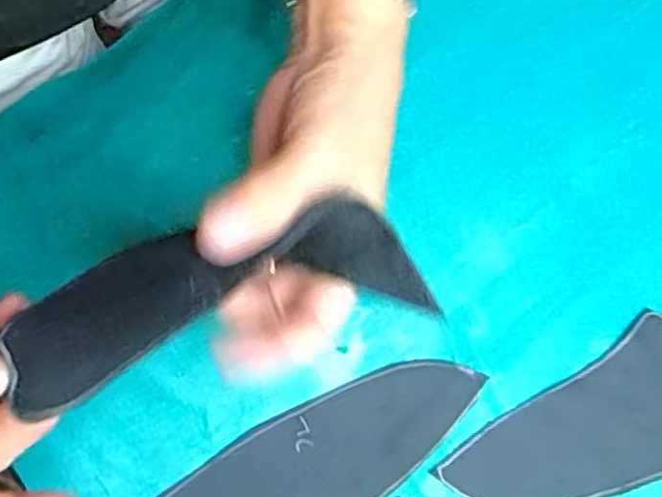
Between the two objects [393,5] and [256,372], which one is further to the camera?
[256,372]

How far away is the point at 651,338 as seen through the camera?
0.366 metres

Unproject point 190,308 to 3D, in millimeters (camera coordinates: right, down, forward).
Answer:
(-47, 20, 244)

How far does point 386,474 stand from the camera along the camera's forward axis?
35.0cm

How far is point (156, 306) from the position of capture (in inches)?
9.81

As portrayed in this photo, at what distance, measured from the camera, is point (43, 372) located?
9.44 inches

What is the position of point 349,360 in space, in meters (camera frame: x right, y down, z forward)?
(0.009, 0.056, 0.366)

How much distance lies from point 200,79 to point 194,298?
0.207 metres

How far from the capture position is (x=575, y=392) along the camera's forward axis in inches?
14.26

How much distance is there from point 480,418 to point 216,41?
0.847 ft

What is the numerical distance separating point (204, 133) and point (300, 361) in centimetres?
13.5

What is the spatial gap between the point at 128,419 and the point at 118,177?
0.129 meters

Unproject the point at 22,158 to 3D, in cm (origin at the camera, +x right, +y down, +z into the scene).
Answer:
(-17.7, -5.2, 41.7)

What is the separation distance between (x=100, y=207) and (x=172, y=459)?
0.136 meters

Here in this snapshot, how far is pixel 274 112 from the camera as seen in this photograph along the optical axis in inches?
12.07

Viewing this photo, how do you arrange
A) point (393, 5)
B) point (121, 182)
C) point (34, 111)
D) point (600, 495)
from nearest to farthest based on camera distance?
point (393, 5)
point (600, 495)
point (121, 182)
point (34, 111)

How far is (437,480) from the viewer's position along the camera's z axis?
1.156 ft

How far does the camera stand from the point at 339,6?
29.1 centimetres

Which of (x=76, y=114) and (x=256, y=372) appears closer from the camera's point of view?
(x=256, y=372)

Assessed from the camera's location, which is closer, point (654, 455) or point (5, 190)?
point (654, 455)

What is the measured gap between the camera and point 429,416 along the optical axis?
14.06 inches

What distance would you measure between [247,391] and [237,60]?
187 millimetres

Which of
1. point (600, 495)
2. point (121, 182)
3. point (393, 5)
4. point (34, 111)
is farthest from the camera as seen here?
point (34, 111)
